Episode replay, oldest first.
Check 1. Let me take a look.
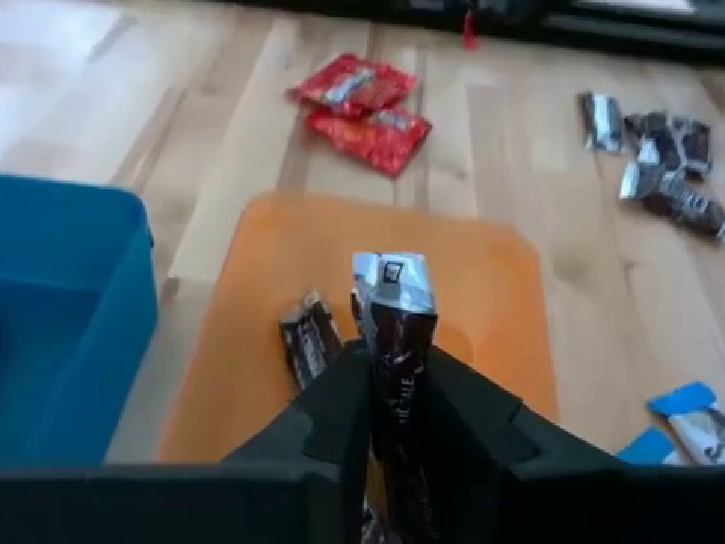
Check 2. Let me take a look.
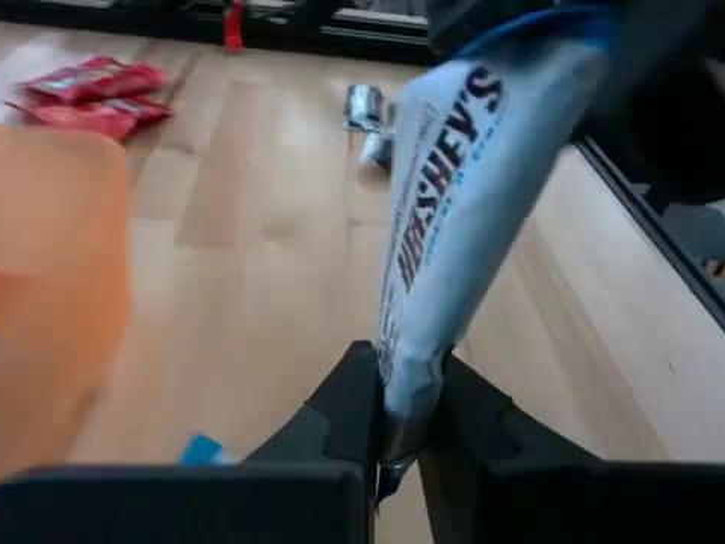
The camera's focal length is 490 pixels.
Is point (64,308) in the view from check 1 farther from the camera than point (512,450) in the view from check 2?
Yep.

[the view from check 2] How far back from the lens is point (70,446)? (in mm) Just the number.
155

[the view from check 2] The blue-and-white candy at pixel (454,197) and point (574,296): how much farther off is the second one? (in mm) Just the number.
186

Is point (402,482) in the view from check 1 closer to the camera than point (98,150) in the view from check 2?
Yep.

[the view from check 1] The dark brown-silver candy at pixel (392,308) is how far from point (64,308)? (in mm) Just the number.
219

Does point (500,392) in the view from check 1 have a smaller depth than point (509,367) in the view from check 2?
Yep.

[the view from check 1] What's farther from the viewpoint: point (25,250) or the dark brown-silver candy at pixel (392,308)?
point (25,250)

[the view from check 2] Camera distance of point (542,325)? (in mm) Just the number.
231

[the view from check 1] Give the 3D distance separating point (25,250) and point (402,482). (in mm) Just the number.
227

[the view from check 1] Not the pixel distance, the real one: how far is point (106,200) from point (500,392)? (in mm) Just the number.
189

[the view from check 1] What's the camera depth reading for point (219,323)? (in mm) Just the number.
190

